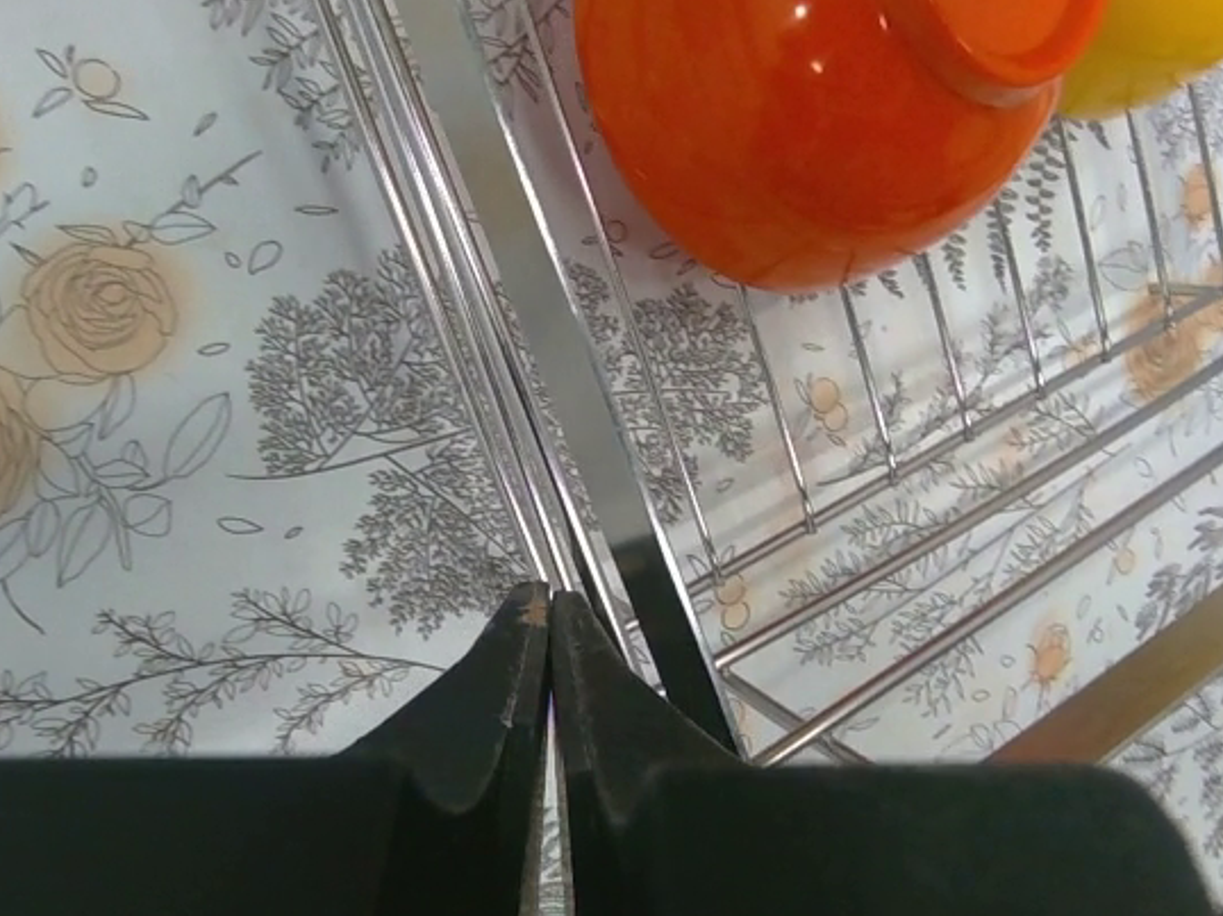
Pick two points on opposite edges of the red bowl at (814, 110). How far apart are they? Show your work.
True size ≈ 8.8 cm
Opposite edges: (596, 118), (1046, 118)
Size in pixels = 1046 − 596 = 450 px
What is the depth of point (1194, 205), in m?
0.312
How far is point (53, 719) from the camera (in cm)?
17.8
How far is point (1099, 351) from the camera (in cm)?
29.8
